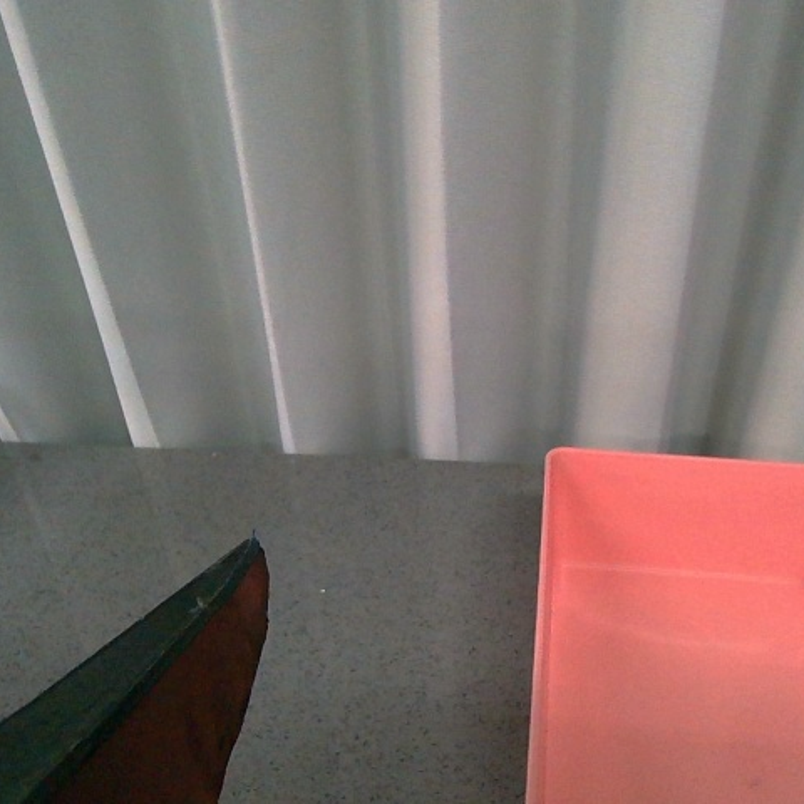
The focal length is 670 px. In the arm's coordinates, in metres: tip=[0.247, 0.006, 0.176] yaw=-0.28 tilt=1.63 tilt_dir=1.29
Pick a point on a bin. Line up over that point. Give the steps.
Bin: at (699, 669)
Spot straight below the gripper: below the picture
Offset right in the picture ≈ 0.132 m
Offset up in the picture ≈ 0.236 m
Picture right, in the arm's axes = (cos(yaw), sin(yaw)) = (cos(-0.28), sin(-0.28)) = (0.961, -0.276)
Picture up, in the arm's axes = (-sin(yaw), cos(yaw)) = (0.276, 0.961)
Move = offset right · picture right + offset up · picture up = 0.132 · (0.961, -0.276) + 0.236 · (0.276, 0.961) = (0.192, 0.190) m
New position = tip + move = (0.247, 0.006) + (0.192, 0.190) = (0.439, 0.196) m
Length of the move = √(0.192² + 0.190²) = 0.270 m
Lined up to begin with (within 0.02 m)? 0.270 ≥ 0.02, so no
